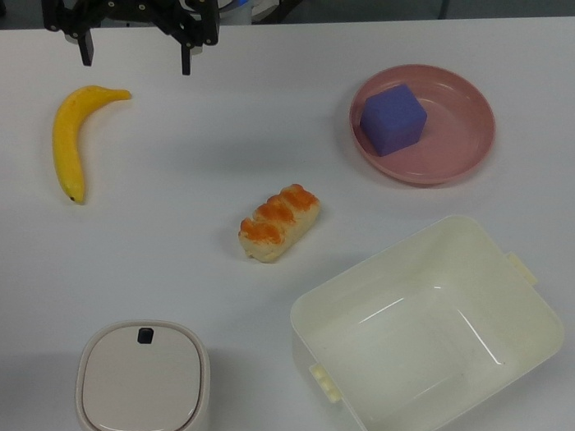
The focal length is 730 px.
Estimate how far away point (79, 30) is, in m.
0.643
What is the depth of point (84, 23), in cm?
63.5
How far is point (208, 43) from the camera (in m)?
0.646
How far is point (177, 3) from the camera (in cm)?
63.8
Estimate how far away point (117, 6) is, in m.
0.605
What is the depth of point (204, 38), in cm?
64.3
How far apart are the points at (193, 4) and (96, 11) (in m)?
0.082
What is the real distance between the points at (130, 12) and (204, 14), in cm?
6.4
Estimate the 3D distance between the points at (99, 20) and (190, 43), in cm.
7.9
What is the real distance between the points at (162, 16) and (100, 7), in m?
0.051
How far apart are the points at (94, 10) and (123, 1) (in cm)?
2.6
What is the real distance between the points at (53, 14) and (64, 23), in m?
0.018
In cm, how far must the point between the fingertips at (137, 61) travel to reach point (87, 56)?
4.6
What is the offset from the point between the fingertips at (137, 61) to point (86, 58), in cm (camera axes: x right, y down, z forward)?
-4.4, 0.2, -1.6
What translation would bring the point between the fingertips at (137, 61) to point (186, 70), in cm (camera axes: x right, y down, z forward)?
4.7, 1.0, -0.8
